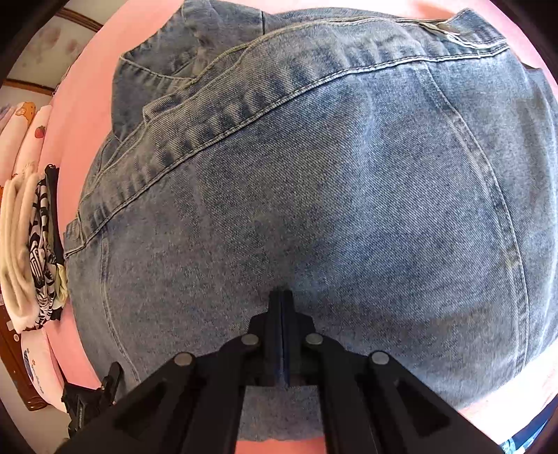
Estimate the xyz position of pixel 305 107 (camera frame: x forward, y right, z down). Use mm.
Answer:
(94, 13, -68)

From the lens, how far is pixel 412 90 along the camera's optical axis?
0.08m

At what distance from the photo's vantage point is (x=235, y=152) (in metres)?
0.11

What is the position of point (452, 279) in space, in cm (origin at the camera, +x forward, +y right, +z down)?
(7.9, 8.6, 2.0)

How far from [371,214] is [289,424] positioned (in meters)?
0.14

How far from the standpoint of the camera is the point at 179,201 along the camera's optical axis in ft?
0.39

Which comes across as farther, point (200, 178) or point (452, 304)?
point (200, 178)

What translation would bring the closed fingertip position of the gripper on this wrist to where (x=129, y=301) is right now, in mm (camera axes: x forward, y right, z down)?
(7, -122, 13)

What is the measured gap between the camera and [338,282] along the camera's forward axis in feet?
0.32

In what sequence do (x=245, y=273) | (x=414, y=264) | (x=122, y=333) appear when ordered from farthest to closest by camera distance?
(x=122, y=333), (x=245, y=273), (x=414, y=264)

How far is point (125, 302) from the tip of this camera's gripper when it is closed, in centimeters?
13.0

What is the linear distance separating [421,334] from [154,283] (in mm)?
166

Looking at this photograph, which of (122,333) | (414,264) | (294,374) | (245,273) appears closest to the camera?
(294,374)

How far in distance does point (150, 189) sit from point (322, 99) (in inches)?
4.80

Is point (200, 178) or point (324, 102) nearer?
point (324, 102)

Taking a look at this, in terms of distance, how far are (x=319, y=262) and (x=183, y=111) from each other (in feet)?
0.43

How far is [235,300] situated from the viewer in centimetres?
11.3

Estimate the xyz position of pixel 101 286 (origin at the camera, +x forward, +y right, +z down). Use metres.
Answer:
(0.143, -0.165, 0.043)

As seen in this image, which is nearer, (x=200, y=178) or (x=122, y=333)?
(x=200, y=178)

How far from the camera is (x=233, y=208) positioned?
109 millimetres

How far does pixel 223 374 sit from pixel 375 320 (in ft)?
0.24

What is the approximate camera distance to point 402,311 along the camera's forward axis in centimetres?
8.8

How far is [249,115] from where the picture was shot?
102 mm

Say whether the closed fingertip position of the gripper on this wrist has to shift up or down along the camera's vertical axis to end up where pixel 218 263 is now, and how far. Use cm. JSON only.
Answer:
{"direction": "up", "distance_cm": 2.4}

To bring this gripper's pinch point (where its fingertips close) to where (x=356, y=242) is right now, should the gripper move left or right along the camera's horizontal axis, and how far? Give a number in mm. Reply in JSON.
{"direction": "right", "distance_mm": 33}

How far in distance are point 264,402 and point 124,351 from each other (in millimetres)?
148

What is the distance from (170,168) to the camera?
4.72 inches
